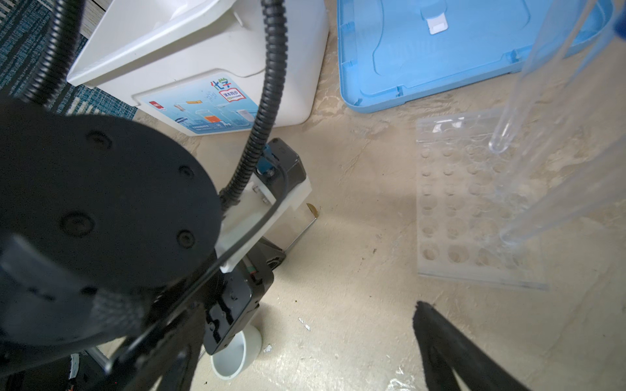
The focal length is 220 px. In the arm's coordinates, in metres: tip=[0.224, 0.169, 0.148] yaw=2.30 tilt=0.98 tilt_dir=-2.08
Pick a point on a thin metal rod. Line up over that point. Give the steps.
Thin metal rod: at (302, 230)
Spot straight below the gripper: (371, 309)
Gap right in the picture ≈ -0.072 m
Gap up in the picture ≈ 0.080 m
Picture right, in the arm's axes = (cos(yaw), sin(yaw)) = (cos(2.30), sin(2.30)) = (-0.666, 0.746)
Picture up, in the arm's axes = (-sin(yaw), cos(yaw)) = (-0.746, -0.666)
Move = gap right × picture right + gap up × picture up = -0.072 × (-0.666, 0.746) + 0.080 × (-0.746, -0.666) = (-0.012, -0.107) m
Goal = tip + move = (0.224, 0.169) + (-0.012, -0.107) = (0.212, 0.062) m
Length of the move = √((-0.012)² + (-0.107)²) = 0.108 m
Lined up to begin with (within 0.02 m)? 0.108 ≥ 0.02, so no
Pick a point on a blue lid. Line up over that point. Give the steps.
Blue lid: at (440, 61)
Spot straight below the gripper: (371, 309)
Gap right in the picture ≈ 0.110 m
Gap up in the picture ≈ 0.238 m
Picture right, in the arm's axes = (cos(yaw), sin(yaw)) = (cos(2.30), sin(2.30)) = (-0.666, 0.746)
Picture up, in the arm's axes = (-sin(yaw), cos(yaw)) = (-0.746, -0.666)
Move = gap right × picture right + gap up × picture up = 0.110 × (-0.666, 0.746) + 0.238 × (-0.746, -0.666) = (-0.251, -0.076) m
Goal = tip + move = (0.224, 0.169) + (-0.251, -0.076) = (-0.027, 0.093) m
Length of the move = √((-0.251)² + (-0.076)²) = 0.262 m
Lined up to begin with (within 0.02 m)? 0.262 ≥ 0.02, so no
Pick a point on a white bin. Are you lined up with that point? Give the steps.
White bin: at (217, 85)
Spot straight below the gripper: (371, 309)
Gap right in the picture ≈ -0.129 m
Gap up in the picture ≈ 0.222 m
Picture right, in the arm's axes = (cos(yaw), sin(yaw)) = (cos(2.30), sin(2.30)) = (-0.666, 0.746)
Picture up, in the arm's axes = (-sin(yaw), cos(yaw)) = (-0.746, -0.666)
Move = gap right × picture right + gap up × picture up = -0.129 × (-0.666, 0.746) + 0.222 × (-0.746, -0.666) = (-0.080, -0.244) m
Goal = tip + move = (0.224, 0.169) + (-0.080, -0.244) = (0.144, -0.075) m
Length of the move = √((-0.080)² + (-0.244)²) = 0.257 m
Lined up (within 0.02 m)? 0.257 ≥ 0.02, so no
